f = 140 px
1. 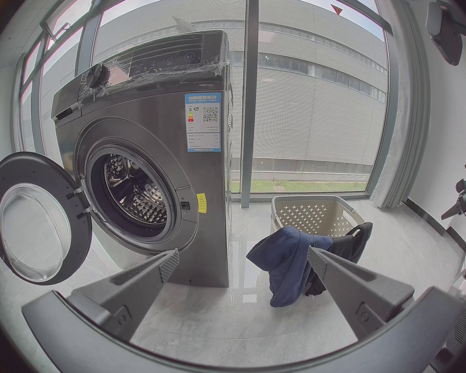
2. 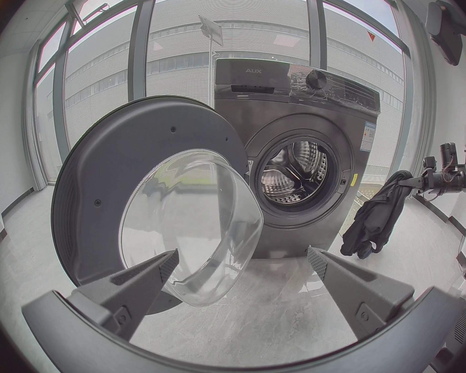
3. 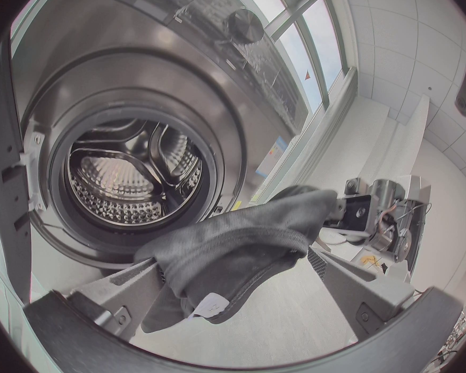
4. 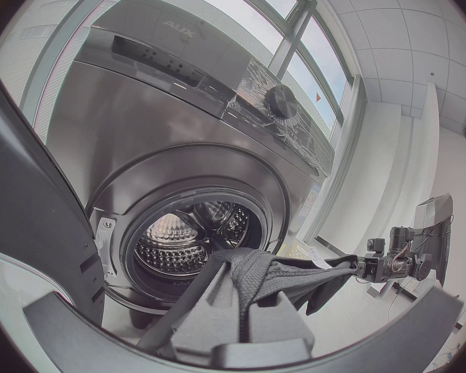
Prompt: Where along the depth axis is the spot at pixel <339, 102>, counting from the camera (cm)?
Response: 151.9cm.

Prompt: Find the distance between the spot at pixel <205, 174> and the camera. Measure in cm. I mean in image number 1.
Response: 28.7cm.

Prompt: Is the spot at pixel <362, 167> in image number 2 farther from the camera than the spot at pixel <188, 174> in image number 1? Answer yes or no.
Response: Yes.

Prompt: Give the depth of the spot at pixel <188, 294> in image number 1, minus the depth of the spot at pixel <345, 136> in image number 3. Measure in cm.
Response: -130.6cm.

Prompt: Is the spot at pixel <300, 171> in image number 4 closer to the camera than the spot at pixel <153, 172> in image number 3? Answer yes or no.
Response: Yes.

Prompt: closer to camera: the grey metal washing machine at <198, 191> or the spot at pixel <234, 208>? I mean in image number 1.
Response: The grey metal washing machine at <198, 191>.

